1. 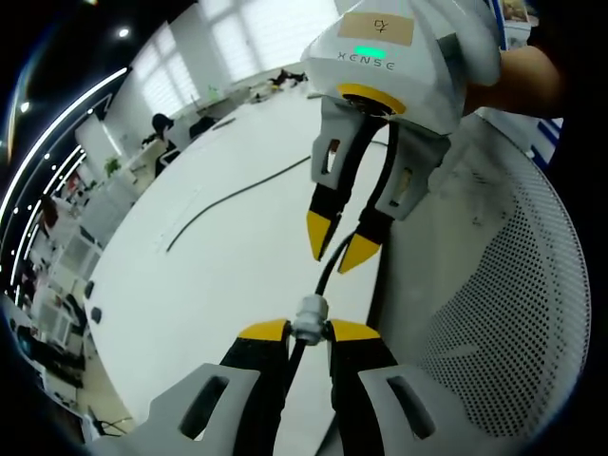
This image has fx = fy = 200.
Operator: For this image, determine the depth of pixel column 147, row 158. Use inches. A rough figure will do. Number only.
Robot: 98
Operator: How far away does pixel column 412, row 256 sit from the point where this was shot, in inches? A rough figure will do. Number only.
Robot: 11
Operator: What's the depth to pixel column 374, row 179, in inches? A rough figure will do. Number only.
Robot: 16
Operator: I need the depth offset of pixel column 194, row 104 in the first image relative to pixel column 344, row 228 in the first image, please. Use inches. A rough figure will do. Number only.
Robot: 73
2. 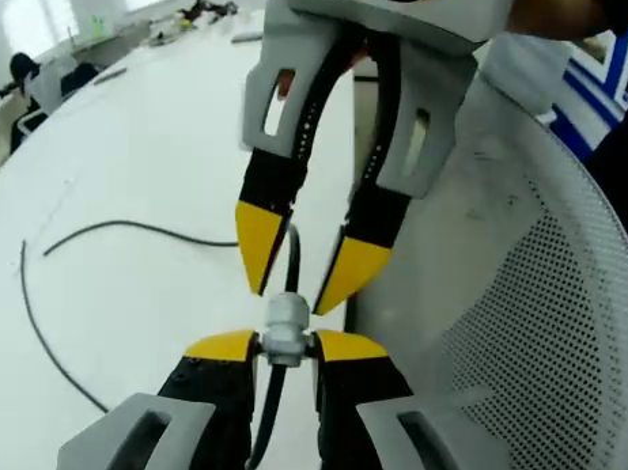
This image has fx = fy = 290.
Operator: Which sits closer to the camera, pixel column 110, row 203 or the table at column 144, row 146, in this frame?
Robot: pixel column 110, row 203
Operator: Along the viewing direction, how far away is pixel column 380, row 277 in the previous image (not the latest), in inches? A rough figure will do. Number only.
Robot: 11
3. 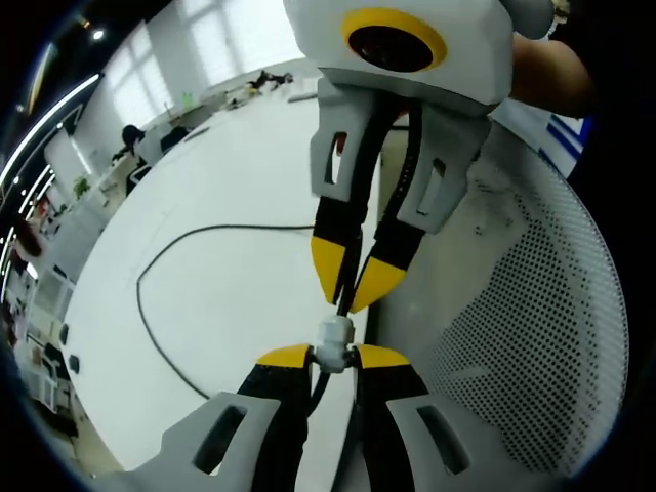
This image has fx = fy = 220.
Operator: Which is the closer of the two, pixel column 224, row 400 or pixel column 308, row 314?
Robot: pixel column 224, row 400
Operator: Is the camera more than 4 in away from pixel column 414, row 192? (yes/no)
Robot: No.
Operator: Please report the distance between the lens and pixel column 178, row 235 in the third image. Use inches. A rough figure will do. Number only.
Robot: 17
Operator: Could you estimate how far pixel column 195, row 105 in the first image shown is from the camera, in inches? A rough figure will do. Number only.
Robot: 87
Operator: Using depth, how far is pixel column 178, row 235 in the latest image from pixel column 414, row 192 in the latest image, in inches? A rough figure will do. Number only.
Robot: 21
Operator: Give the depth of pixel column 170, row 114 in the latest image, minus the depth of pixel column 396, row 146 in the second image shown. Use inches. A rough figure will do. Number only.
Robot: 67
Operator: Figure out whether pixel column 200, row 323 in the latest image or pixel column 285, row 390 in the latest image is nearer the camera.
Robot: pixel column 285, row 390 in the latest image
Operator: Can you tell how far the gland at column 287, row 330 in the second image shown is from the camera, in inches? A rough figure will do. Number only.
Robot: 5
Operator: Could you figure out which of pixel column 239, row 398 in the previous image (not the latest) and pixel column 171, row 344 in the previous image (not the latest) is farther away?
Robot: pixel column 171, row 344 in the previous image (not the latest)
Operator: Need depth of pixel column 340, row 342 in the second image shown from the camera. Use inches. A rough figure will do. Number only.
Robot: 4
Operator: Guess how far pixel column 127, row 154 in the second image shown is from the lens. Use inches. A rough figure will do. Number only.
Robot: 19
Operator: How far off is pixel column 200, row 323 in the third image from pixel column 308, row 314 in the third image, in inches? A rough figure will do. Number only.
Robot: 7
